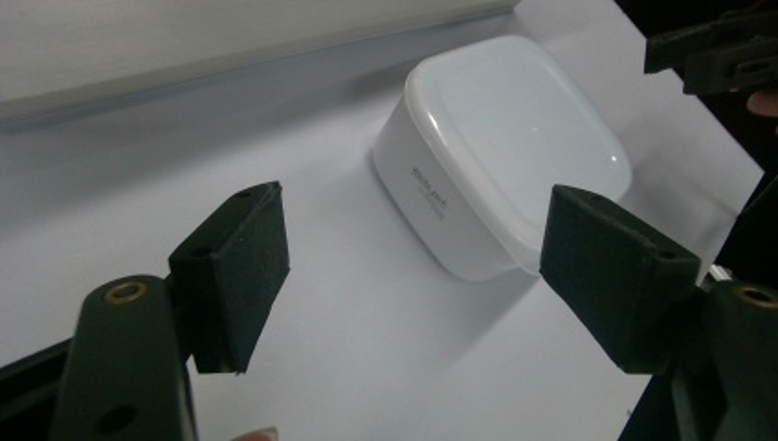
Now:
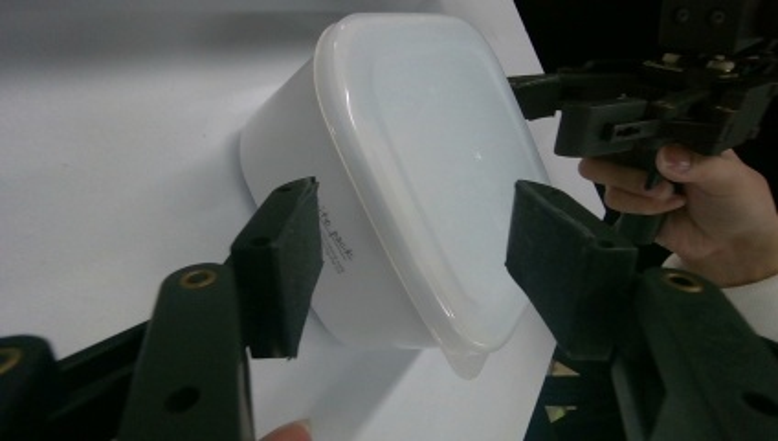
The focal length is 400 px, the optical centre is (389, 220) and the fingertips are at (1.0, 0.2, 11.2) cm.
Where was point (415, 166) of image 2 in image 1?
[479, 142]
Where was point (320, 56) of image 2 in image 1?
[408, 89]
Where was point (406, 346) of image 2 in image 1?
[509, 267]
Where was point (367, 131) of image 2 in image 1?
[441, 126]
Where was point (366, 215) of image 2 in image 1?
[449, 177]
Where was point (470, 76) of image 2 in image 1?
[526, 75]
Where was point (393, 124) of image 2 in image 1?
[460, 119]
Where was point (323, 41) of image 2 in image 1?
[409, 80]
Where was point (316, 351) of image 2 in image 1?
[432, 286]
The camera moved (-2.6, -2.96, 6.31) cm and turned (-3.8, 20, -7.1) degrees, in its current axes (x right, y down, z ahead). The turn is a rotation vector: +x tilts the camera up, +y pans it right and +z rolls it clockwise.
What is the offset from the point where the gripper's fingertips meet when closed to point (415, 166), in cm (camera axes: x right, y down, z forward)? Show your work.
Same point in image 1: (479, 142)
Lens distortion: small
With the camera's turn undone = (479, 142) rotated by (3.8, -20, 7.1) degrees = (349, 119)
Disparity in x = 349 − 415 = -66 px
Pixels from centre = 349 − 389 = -40 px
Depth = (focal length × move right − pixels from centre × move ahead) ÷ disparity = (400 × (-2.6) − (-40) × 6.31) ÷ (-66) = (-1040 − (-252.4)) ÷ (-66) = -787.6 ÷ (-66) = 11.9 cm
Right of the camera = (x − centre x) × depth ÷ focal length = (415 − 389) × 11.9 ÷ 400 = 0.8 cm
Down from the camera = (y − centre y) × depth ÷ focal length = (166 − 220) × 11.9 ÷ 400 = -1.6 cm
From the fingertips = (right, down, depth) − fingertips = (0.8, -1.6, 11.9) − (1.0, 0.2, 11.2) = (-0.2, -1.8, 0.7) cm
Between the fingers? maybe
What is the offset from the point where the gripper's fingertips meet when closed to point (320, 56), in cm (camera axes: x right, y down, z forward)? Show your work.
Same point in image 1: (408, 89)
Lens distortion: small
With the camera's turn undone = (408, 89) rotated by (3.8, -20, 7.1) degrees = (283, 48)
Disparity in x = 283 − 320 = -37 px
Pixels from centre = 283 − 389 = -106 px
Depth = (focal length × move right − pixels from centre × move ahead) ÷ disparity = (400 × (-2.6) − (-106) × 6.31) ÷ (-37) = (-1040 − (-668.86)) ÷ (-37) = -371.14 ÷ (-37) = 10.0 cm
Right of the camera = (x − centre x) × depth ÷ focal length = (320 − 389) × 10.0 ÷ 400 = -1.7 cm
Down from the camera = (y − centre y) × depth ÷ focal length = (56 − 220) × 10.0 ÷ 400 = -4.1 cm
From the fingertips = (right, down, depth) − fingertips = (-1.7, -4.1, 10.0) − (1.0, 0.2, 11.2) = (-2.7, -4.3, -1.2) cm
Between the fingers? no
